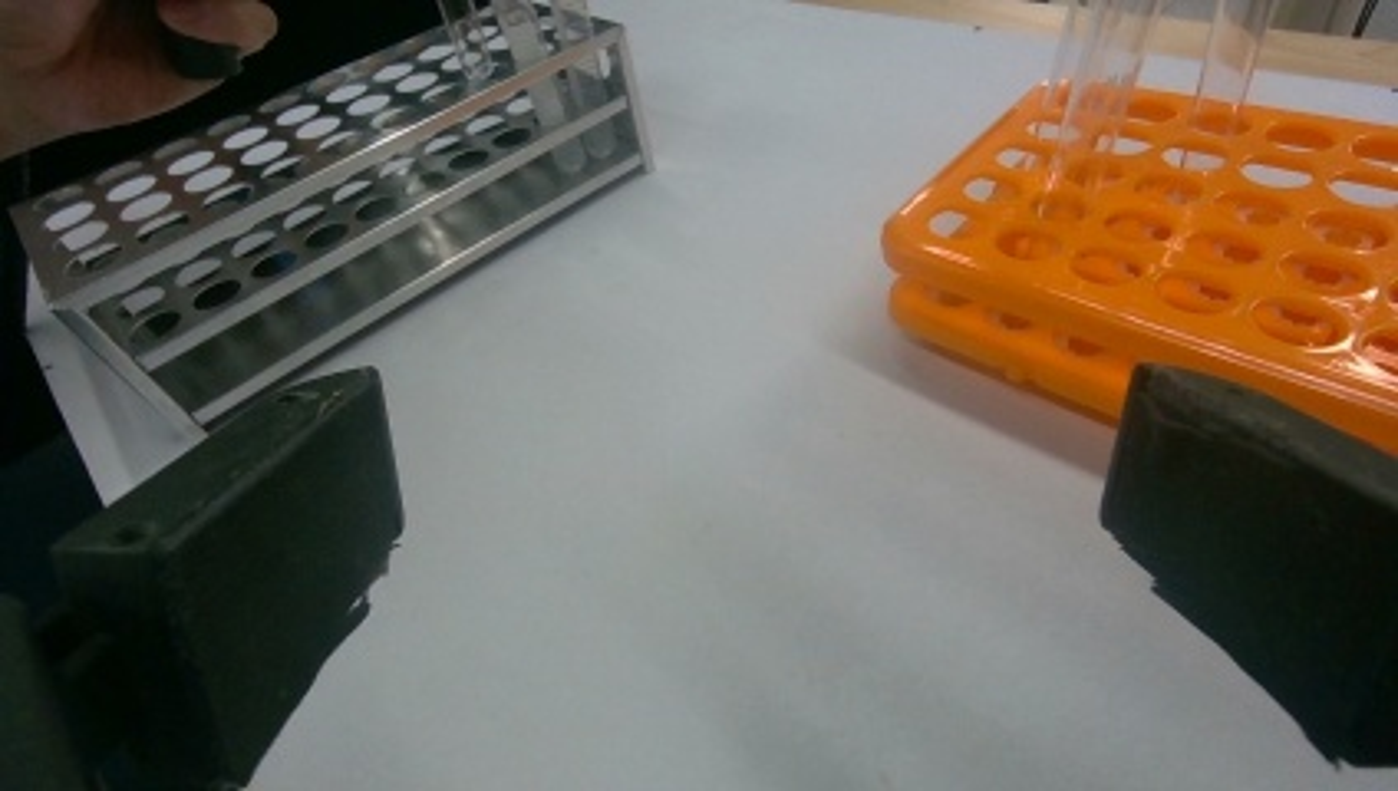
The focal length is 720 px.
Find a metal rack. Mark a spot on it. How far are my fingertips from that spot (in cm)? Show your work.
Where the fingertips would meet: pixel (754, 437), depth: about 11.2 cm
Metal rack: pixel (328, 212), depth: about 30.0 cm
Ahead = object depth - fingertip depth = 30.0 - 11.2 = 18.8 cm
Right of the fingertips: about -16.4 cm
Down from the fingertips: about -8.3 cm
Total distance = sqrt(ahead^2 + right^2 + down^2) = sqrt(18.8^2 + (-16.4)^2 + (-8.3)^2) = 26.3 cm
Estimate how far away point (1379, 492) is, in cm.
5.7
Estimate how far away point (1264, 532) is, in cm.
6.6
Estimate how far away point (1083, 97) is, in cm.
19.7
